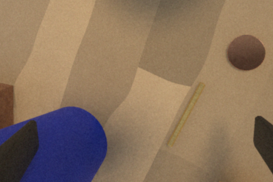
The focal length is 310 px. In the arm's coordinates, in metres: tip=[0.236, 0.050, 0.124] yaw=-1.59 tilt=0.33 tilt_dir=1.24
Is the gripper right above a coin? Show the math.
Coin: pixel (246, 52)
Where the gripper would land: (172, 96)
Offset right in the picture ≈ 0.044 m
Offset up in the picture ≈ 0.031 m
Picture right, in the arm's axes = (cos(yaw), sin(yaw)) = (cos(-1.59), sin(-1.59)) = (-0.019, -1.000)
Picture up, in the arm's axes = (-sin(yaw), cos(yaw)) = (1.000, -0.019)
Move = offset right · picture right + offset up · picture up = 0.044 · (-0.019, -1.000) + 0.031 · (1.000, -0.019) = (0.030, -0.045) m
New position = tip + move = (0.236, 0.050) + (0.030, -0.045) = (0.266, 0.005) m
Length of the move = √(0.030² + (-0.045)²) = 0.054 m
Lined up (within 0.02 m)? 0.054 ≥ 0.02, so no
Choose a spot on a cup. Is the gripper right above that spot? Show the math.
Cup: pixel (55, 158)
Where the gripper would land: (172, 96)
Offset right in the picture ≈ -0.047 m
Offset up in the picture ≈ -0.018 m
Picture right, in the arm's axes = (cos(yaw), sin(yaw)) = (cos(-1.59), sin(-1.59)) = (-0.019, -1.000)
Picture up, in the arm's axes = (-sin(yaw), cos(yaw)) = (1.000, -0.019)
Move = offset right · picture right + offset up · picture up = -0.047 · (-0.019, -1.000) + (-0.018) · (1.000, -0.019) = (-0.017, 0.047) m
New position = tip + move = (0.236, 0.050) + (-0.017, 0.047) = (0.219, 0.097) m
Length of the move = √((-0.017)² + 0.047²) = 0.050 m
Lined up (within 0.02 m)? 0.050 ≥ 0.02, so no
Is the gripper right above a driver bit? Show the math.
Driver bit: pixel (186, 114)
Where the gripper would land: (172, 96)
Offset right in the picture ≈ 0.010 m
Offset up in the picture ≈ -0.009 m
Picture right, in the arm's axes = (cos(yaw), sin(yaw)) = (cos(-1.59), sin(-1.59)) = (-0.019, -1.000)
Picture up, in the arm's axes = (-sin(yaw), cos(yaw)) = (1.000, -0.019)
Move = offset right · picture right + offset up · picture up = 0.010 · (-0.019, -1.000) + (-0.009) · (1.000, -0.019) = (-0.009, -0.010) m
New position = tip + move = (0.236, 0.050) + (-0.009, -0.010) = (0.227, 0.040) m
Length of the move = √((-0.009)² + (-0.010)²) = 0.013 m
Lined up (within 0.02 m)? 0.013 < 0.02, so yes
